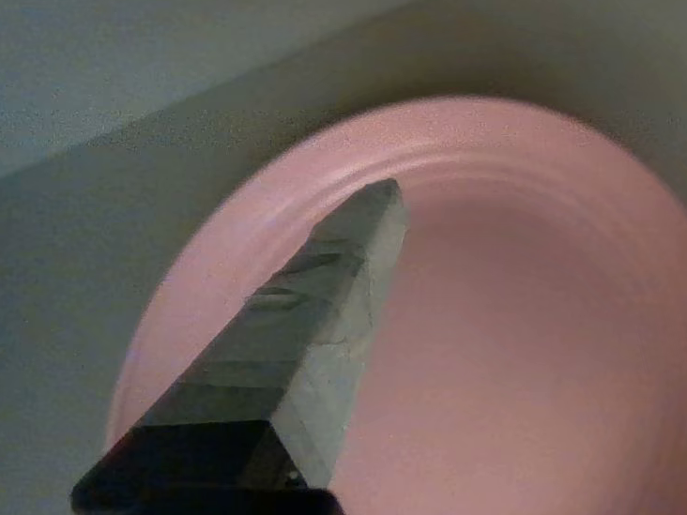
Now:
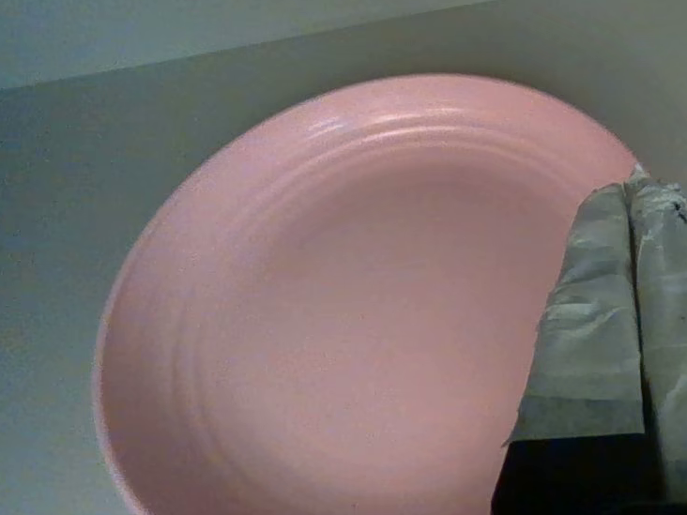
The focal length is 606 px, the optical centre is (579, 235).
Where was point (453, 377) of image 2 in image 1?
[494, 460]
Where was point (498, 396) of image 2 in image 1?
[546, 478]
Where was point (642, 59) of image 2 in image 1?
[644, 24]
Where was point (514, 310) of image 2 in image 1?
[548, 371]
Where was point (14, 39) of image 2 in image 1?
out of view
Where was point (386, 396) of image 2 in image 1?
[425, 492]
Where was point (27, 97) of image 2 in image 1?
out of view
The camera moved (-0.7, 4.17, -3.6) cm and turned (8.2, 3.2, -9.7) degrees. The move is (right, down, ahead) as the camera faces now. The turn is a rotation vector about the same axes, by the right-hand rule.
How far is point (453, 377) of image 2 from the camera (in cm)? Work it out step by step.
Match in image 1: (494, 460)
Lens distortion: small
With the camera's turn undone = (494, 460) rotated by (-8.2, -3.2, 9.7) degrees = (405, 545)
Parallax in y = 545 - 377 = 168 px
Pixels from centre = 545 - 235 = 310 px
Depth = (focal length × move down - pixels from centre × move ahead) / parallax = (606 × 4.17 - 310 × (-3.6)) / 168 = (2527.02 - (-1116)) / 168 = 3643.02 / 168 = 21.7 cm
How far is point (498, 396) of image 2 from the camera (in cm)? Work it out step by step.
Match in image 1: (546, 478)
Lens distortion: small
With the camera's turn undone = (546, 478) rotated by (-8.2, -3.2, 9.7) degrees = (457, 574)
Parallax in y = 574 - 396 = 178 px
Pixels from centre = 574 - 235 = 339 px
Depth = (focal length × move down - pixels from centre × move ahead) / parallax = (606 × 4.17 - 339 × (-3.6)) / 178 = (2527.02 - (-1220.4)) / 178 = 3747.42 / 178 = 21.1 cm
